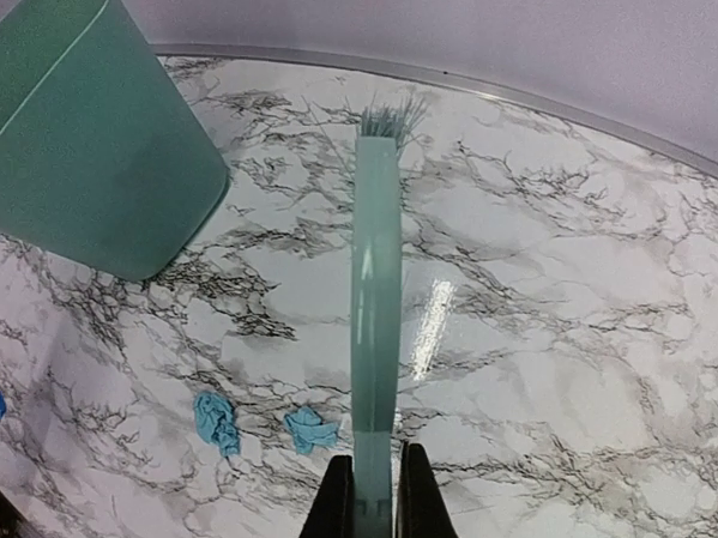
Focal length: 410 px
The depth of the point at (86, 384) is 39.9 cm.
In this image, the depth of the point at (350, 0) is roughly 39.8 cm.
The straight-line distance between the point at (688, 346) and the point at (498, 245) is 23.5 cm.
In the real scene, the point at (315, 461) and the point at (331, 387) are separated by 7.1 cm, point to point.
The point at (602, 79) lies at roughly 36.8 cm from the camera.
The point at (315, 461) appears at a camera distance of 34.8 cm.
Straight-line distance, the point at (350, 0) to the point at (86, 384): 53.5 cm.
